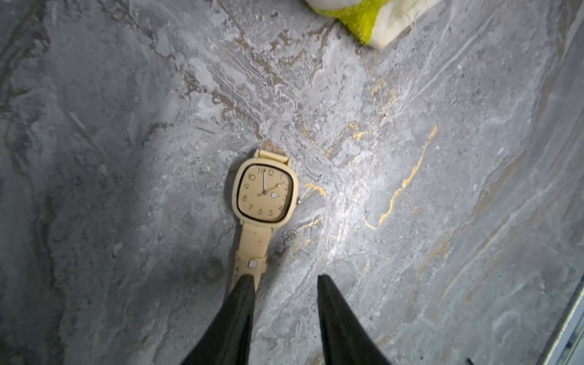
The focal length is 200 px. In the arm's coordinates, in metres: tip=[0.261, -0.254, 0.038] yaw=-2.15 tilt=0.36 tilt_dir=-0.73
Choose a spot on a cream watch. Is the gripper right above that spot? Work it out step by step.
Cream watch: at (260, 205)
Going straight down, the gripper lands at: (285, 253)
Error right in the image ≈ -0.014 m
Error up in the image ≈ 0.032 m
Image right, in the arm's axes = (cos(yaw), sin(yaw)) = (cos(-2.15), sin(-2.15)) = (-0.547, -0.837)
Image up, in the arm's axes = (-sin(yaw), cos(yaw)) = (0.837, -0.547)
Move = error right × image right + error up × image up = -0.014 × (-0.547, -0.837) + 0.032 × (0.837, -0.547) = (0.034, -0.006) m
Goal = tip + move = (0.261, -0.254) + (0.034, -0.006) = (0.295, -0.260) m
Length of the move = √(0.034² + (-0.006)²) = 0.035 m
Lined up (within 0.02 m)? 0.035 ≥ 0.02, so no
